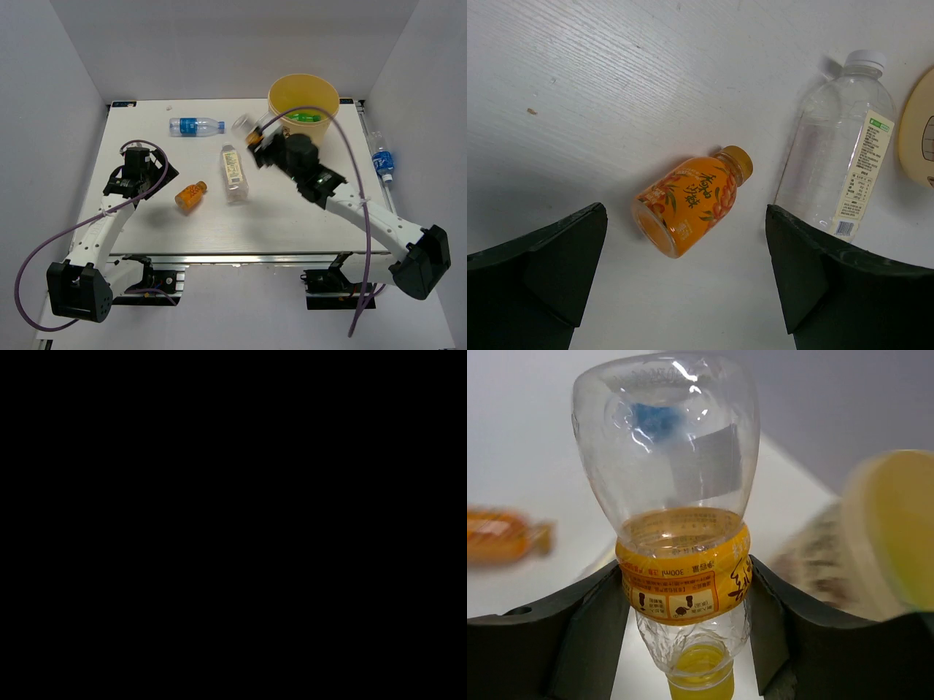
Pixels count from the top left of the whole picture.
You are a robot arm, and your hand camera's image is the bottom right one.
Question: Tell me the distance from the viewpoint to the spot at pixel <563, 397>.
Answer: It's about 51.3 cm away.

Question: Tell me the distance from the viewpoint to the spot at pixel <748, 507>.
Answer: It's about 51.9 cm away.

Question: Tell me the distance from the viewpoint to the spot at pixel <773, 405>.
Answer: It's about 56.2 cm away.

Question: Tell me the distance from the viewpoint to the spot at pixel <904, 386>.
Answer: It's about 41.3 cm away.

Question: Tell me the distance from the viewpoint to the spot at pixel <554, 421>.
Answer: It's about 48.5 cm away.

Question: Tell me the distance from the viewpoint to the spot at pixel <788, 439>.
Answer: It's about 58.5 cm away.

